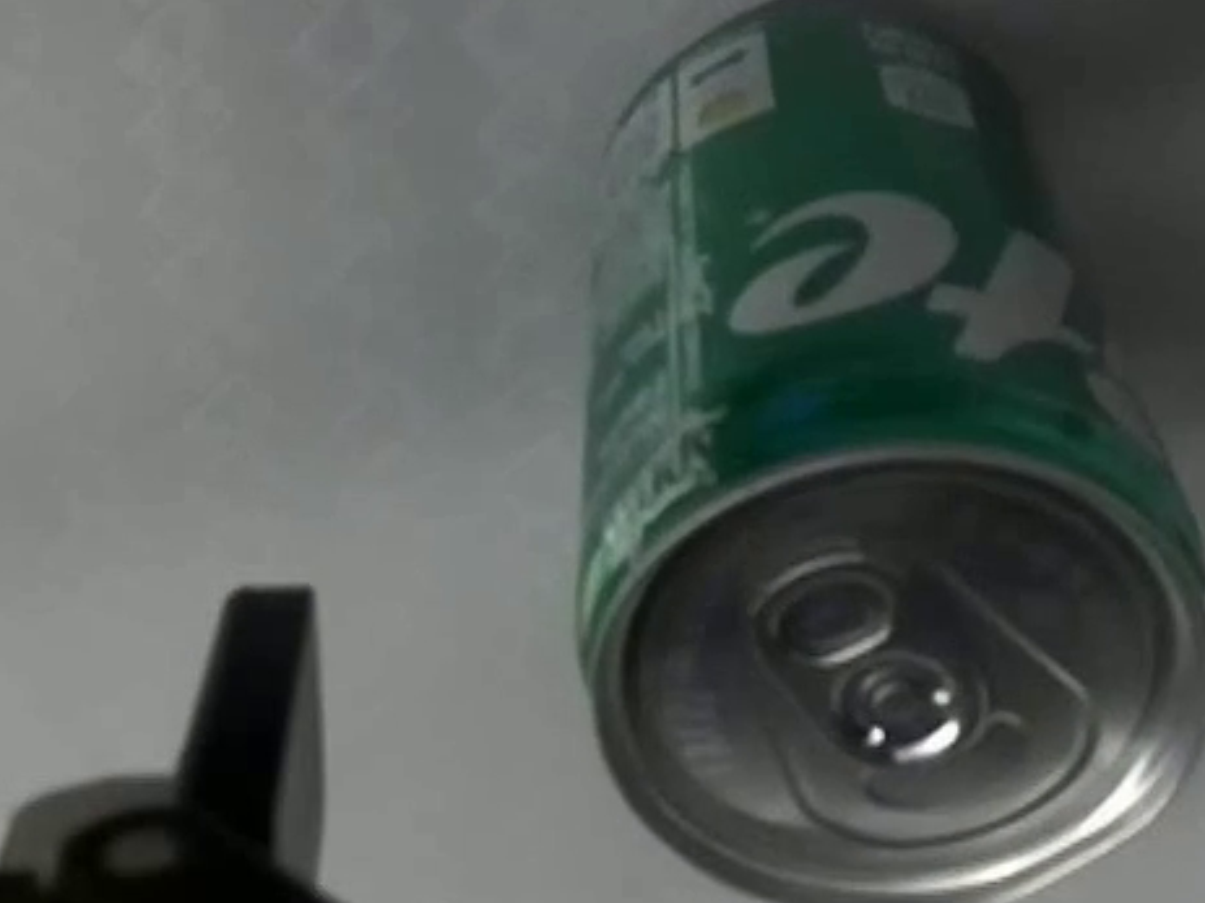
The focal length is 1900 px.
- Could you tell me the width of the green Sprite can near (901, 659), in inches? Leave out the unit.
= 2.0
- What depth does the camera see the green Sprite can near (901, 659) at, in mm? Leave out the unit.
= 165
